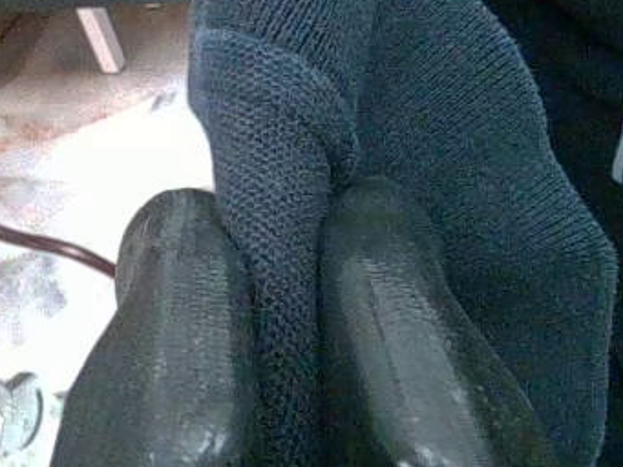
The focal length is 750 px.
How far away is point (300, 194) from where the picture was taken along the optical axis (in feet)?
0.255

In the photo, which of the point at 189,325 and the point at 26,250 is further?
the point at 26,250

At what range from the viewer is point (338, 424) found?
2.60 inches

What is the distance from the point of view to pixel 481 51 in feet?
0.343

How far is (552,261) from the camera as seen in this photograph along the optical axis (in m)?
0.114

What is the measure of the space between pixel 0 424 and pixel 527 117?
64.8 centimetres

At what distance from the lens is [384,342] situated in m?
0.063

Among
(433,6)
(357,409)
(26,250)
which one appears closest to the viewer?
(357,409)

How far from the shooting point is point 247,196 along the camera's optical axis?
76 millimetres

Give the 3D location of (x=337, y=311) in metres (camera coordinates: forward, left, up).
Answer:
(0.070, -0.002, -0.007)

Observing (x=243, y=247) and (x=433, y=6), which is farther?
(x=433, y=6)

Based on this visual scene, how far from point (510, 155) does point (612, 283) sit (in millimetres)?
25

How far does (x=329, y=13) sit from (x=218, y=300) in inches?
1.46

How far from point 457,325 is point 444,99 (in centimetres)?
5.0

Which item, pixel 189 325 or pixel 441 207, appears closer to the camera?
pixel 189 325

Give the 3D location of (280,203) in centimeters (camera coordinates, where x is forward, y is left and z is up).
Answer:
(7.6, 0.3, 0.3)

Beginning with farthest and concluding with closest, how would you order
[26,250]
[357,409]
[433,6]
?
[26,250] > [433,6] > [357,409]

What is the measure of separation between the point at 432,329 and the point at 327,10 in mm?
39

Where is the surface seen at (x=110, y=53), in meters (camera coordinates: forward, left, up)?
(1.311, 0.370, 0.333)

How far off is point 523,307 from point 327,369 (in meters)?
0.055

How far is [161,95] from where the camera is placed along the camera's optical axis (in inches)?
49.81

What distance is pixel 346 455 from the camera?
0.210 feet

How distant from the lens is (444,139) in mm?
110
